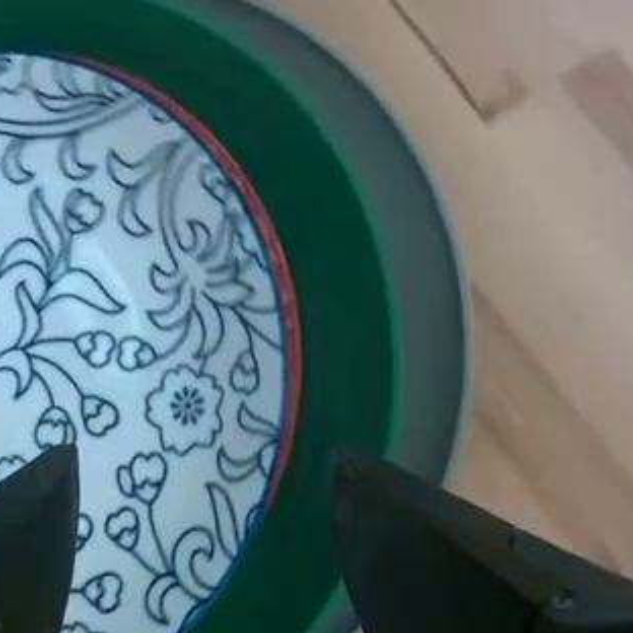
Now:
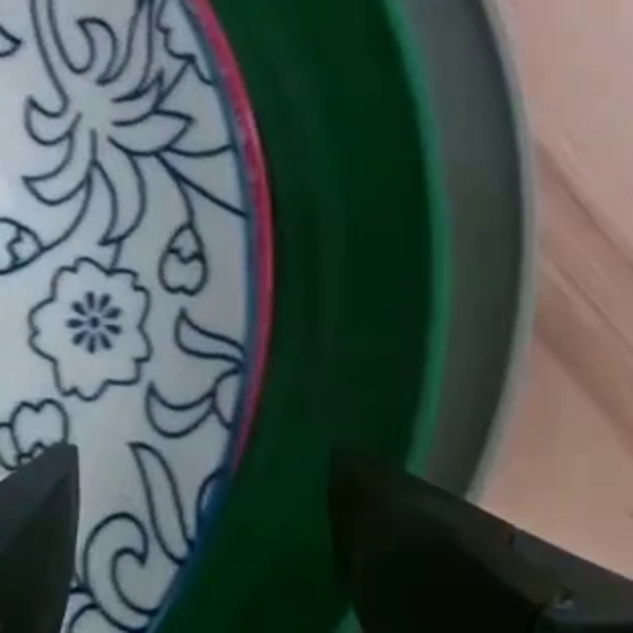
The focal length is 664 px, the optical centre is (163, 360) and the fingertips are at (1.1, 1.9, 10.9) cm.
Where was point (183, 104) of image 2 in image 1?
[249, 279]
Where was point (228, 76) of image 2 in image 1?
[277, 265]
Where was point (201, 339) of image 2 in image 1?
[253, 422]
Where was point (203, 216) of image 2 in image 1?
[258, 347]
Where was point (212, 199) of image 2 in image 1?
[264, 338]
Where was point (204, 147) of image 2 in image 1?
[261, 307]
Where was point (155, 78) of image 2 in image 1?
[232, 261]
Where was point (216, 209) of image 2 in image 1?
[266, 345]
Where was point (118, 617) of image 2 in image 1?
[193, 591]
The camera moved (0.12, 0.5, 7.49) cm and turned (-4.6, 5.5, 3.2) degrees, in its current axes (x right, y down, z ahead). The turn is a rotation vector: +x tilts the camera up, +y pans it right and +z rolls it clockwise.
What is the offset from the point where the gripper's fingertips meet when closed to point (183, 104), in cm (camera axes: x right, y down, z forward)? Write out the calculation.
In image 1: (249, 279)
Lens distortion: small
Without the rotation = (249, 279) rotated by (4.6, -5.5, -3.2) degrees = (179, 222)
Disparity in y = 222 - 104 = 118 px
Pixels from centre = 222 - 360 = -138 px
Depth = (focal length · move down - pixels from centre · move ahead) / disparity = (664 · 0.5 - (-138) · 7.49) / 118 = (332 - (-1033.62)) / 118 = 1365.62 / 118 = 11.6 cm
Right of the camera = (x - centre x) · depth / focal length = (183 - 163) · 11.6 / 664 = 0.3 cm
Down from the camera = (y - centre y) · depth / focal length = (104 - 360) · 11.6 / 664 = -4.5 cm
From the fingertips = (right, down, depth) - fingertips = (0.3, -4.5, 11.6) - (1.1, 1.9, 10.9) = (-0.8, -6.4, 0.7) cm
Between the fingers? no
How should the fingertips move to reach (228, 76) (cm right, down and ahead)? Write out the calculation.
In image 1: (277, 265)
Lens distortion: small
Without the rotation = (277, 265) rotated by (4.6, -5.5, -3.2) degrees = (207, 207)
Disparity in y = 207 - 76 = 131 px
Pixels from centre = 207 - 360 = -153 px
Depth = (focal length · move down - pixels from centre · move ahead) / disparity = (664 · 0.5 - (-153) · 7.49) / 131 = (332 - (-1145.97)) / 131 = 1477.97 / 131 = 11.3 cm
Right of the camera = (x - centre x) · depth / focal length = (228 - 163) · 11.3 / 664 = 1.1 cm
Down from the camera = (y - centre y) · depth / focal length = (76 - 360) · 11.3 / 664 = -4.8 cm
From the fingertips = (right, down, depth) - fingertips = (1.1, -4.8, 11.3) - (1.1, 1.9, 10.9) = (0.0, -6.7, 0.4) cm
Between the fingers? no
